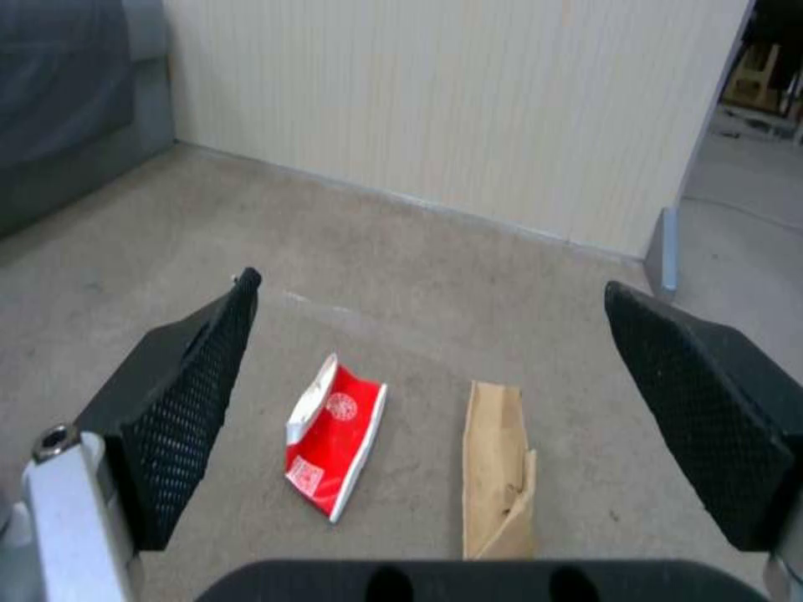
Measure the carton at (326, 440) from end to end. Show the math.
Physical span ≈ 15.0 cm
Opposite edges: (301, 494), (357, 377)
Span in the image = sqrt((357 - 301)^2 + (494 - 377)^2) = 130 px
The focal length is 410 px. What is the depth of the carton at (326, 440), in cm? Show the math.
Distance = focal length * physical span / span in the image = 410 * 15.0 / 130 = 47.3 cm
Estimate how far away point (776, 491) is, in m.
0.069
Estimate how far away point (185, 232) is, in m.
0.804
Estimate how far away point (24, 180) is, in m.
0.700
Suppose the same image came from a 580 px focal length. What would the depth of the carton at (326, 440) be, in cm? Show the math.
Distance = focal length * physical span / span in the image = 580 * 15.0 / 130 = 66.9 cm
